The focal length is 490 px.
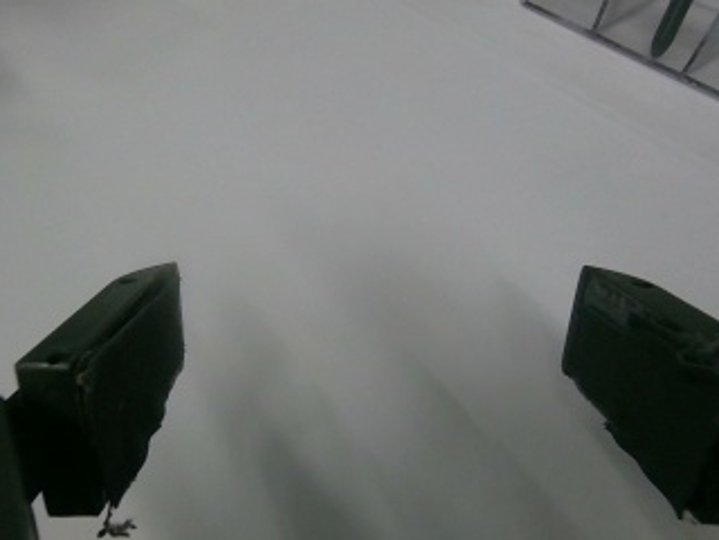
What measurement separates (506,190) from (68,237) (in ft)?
0.490

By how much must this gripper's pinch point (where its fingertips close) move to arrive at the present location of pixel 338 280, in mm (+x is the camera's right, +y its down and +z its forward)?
(-7, -3, 36)

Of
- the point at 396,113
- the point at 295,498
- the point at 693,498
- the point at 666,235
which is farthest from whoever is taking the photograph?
the point at 396,113

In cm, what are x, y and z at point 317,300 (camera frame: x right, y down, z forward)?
(-1.3, 0.9, 14.5)

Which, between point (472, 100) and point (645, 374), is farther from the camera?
point (472, 100)

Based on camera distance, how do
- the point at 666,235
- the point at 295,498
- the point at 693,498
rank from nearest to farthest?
the point at 693,498 < the point at 295,498 < the point at 666,235

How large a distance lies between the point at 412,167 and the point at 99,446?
140mm

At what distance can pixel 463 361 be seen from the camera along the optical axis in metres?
0.135

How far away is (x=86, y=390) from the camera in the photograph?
0.059m

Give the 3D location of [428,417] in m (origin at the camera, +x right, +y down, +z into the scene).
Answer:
(0.017, 0.037, 0.126)

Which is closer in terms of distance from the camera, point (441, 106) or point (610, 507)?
point (610, 507)

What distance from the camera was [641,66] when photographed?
21.1cm

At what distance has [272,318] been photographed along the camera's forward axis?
141 mm

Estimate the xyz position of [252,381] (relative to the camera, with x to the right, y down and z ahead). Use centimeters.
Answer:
(-2.9, 3.0, 13.0)

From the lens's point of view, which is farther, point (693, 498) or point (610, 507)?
point (610, 507)

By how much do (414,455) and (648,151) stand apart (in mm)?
140

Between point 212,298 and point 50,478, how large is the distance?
8.6 centimetres

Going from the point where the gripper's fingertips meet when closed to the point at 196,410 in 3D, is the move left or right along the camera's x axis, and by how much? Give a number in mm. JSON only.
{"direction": "left", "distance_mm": 44}

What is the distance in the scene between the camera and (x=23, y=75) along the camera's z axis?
209 millimetres

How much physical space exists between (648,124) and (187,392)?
0.616 ft

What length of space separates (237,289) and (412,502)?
0.250ft

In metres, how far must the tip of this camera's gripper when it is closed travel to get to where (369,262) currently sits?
0.041

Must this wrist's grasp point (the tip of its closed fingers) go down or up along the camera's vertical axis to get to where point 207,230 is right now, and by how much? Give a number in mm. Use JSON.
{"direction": "up", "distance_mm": 20}

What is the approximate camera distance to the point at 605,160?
17.9 centimetres

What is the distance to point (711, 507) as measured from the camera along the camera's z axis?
0.217ft

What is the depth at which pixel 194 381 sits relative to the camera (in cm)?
13.0

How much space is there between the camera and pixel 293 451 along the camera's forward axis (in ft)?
0.395
